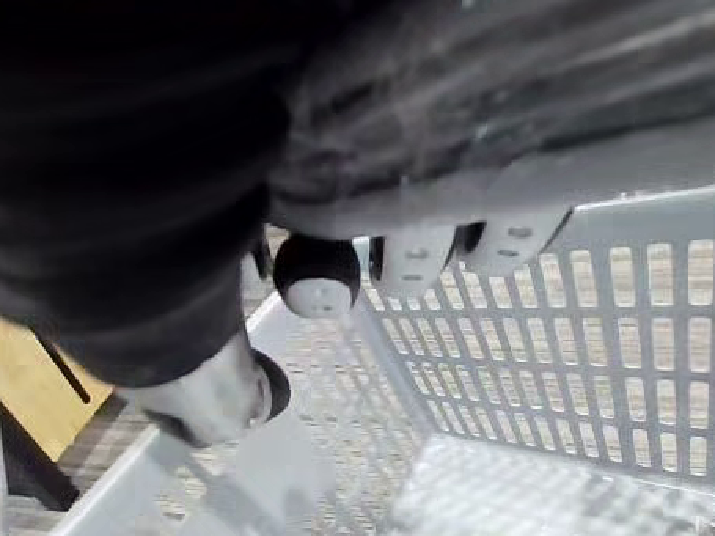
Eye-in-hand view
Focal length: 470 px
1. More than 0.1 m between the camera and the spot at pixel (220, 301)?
no
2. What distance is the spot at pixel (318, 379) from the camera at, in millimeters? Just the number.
310
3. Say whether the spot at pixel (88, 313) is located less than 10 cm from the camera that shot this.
yes
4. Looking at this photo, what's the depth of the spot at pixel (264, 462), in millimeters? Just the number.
262
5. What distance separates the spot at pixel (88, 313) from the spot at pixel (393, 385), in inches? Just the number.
12.1
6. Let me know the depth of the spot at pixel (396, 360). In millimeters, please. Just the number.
347
